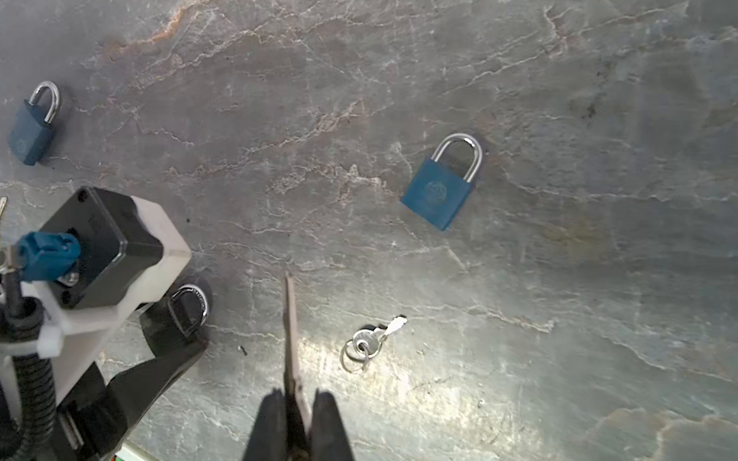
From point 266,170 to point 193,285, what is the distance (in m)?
0.09

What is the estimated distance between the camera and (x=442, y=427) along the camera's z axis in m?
0.22

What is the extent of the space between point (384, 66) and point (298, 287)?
0.12m

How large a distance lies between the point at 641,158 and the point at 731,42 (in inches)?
1.99

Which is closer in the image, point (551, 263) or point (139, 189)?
point (551, 263)

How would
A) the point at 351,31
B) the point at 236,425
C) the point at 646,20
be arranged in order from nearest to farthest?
1. the point at 646,20
2. the point at 351,31
3. the point at 236,425

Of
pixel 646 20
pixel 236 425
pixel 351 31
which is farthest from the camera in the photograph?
pixel 236 425

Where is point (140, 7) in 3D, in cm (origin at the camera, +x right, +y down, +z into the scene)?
(-16.3, -14.9, 26.4)

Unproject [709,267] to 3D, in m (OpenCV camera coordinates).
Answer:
(0.128, 0.011, 0.192)

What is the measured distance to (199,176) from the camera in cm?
25.5

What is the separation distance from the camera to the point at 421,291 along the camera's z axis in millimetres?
221

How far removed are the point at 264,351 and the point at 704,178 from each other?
0.22m

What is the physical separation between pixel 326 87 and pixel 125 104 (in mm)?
156

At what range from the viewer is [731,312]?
0.628ft

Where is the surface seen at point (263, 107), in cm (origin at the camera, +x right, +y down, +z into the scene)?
(-6.4, -6.9, 24.0)

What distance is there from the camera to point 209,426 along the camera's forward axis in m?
0.26

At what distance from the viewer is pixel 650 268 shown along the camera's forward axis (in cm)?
19.7

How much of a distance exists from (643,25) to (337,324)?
18.8cm

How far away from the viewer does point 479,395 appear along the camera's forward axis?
0.22m

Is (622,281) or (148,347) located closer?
(622,281)

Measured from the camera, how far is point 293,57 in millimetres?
234

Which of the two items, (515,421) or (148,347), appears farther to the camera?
(148,347)

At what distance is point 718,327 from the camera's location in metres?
0.19
